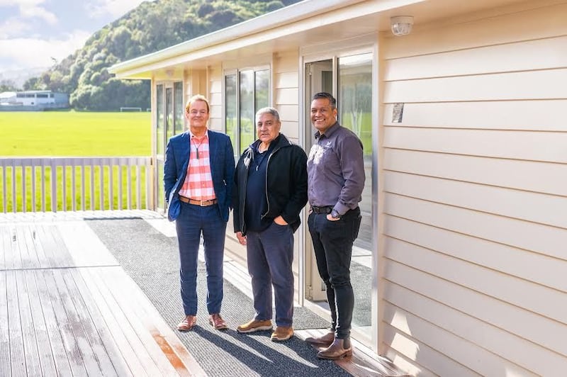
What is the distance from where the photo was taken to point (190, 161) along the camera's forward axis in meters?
5.51

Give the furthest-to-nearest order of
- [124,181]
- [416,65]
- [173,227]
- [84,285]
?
[124,181] > [173,227] > [84,285] > [416,65]

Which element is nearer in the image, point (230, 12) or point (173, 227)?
point (173, 227)

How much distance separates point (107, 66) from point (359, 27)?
1582 inches

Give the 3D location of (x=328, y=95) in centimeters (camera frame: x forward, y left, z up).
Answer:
(495, -27, 57)

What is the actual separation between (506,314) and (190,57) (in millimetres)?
5526

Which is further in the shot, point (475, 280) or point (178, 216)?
point (178, 216)

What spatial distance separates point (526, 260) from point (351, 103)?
218 centimetres

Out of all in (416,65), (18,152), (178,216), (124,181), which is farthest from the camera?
(18,152)

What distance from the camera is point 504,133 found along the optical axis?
153 inches

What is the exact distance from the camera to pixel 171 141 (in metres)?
5.55

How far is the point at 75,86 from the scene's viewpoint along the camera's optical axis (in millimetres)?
44312

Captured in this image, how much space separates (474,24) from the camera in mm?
4137

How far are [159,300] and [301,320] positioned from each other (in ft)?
4.31

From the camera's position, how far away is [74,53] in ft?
160

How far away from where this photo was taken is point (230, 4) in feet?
148

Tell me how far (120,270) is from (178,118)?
161 inches

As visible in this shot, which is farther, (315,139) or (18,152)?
(18,152)

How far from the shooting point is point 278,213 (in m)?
5.27

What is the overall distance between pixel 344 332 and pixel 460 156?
145 centimetres

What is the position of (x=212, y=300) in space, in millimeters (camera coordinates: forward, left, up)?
(5824, 504, -798)

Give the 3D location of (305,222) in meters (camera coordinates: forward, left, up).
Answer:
(6.52, -0.18, -0.27)

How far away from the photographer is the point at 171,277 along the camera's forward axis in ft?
25.1
